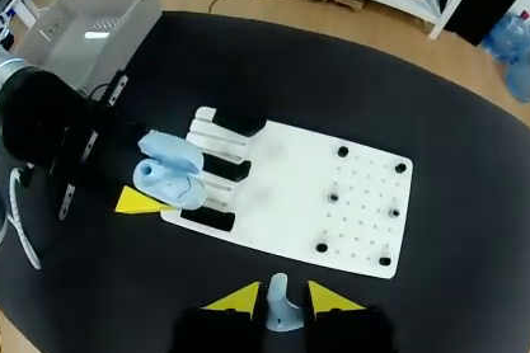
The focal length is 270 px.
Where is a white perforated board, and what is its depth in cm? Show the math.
Position in the image: (287, 212)
Edge pixels: (275, 254), (308, 131)
Span in the image = sqrt((308 - 275)**2 + (254 - 131)**2) = 127 px
Actual span ~ 15.6 cm
Depth = focal length * actual span / span in the image = 270 * 15.6 / 127 = 33.2 cm
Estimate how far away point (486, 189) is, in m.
0.340
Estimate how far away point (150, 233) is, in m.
0.302
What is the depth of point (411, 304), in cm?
29.9
